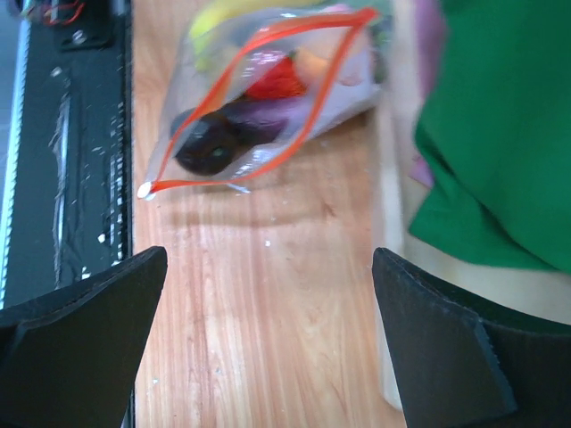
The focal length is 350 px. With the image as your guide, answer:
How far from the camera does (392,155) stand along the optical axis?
1.042ft

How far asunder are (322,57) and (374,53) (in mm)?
45

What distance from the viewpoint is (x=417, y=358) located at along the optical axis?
0.102 m

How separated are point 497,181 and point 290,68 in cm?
21.1

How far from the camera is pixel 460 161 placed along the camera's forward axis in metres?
0.269

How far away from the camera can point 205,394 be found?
312 mm

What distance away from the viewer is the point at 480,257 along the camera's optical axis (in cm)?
32.8

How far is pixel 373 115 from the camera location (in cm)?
34.1

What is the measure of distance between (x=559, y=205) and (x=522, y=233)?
6.5cm

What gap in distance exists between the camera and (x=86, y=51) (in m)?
0.425

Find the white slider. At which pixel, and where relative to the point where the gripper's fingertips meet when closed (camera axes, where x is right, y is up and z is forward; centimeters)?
(144, 189), offset (-11.6, 3.9, 15.9)

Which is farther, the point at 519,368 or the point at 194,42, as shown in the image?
the point at 194,42

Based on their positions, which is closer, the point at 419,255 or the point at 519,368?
the point at 519,368

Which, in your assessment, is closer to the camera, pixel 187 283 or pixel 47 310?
pixel 47 310

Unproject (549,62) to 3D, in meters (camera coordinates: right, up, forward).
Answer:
(0.119, 0.066, 0.153)

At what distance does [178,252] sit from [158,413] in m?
0.146

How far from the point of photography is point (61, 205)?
36.7 centimetres

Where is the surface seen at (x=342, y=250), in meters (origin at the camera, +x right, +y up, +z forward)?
(0.059, -0.038, 0.346)
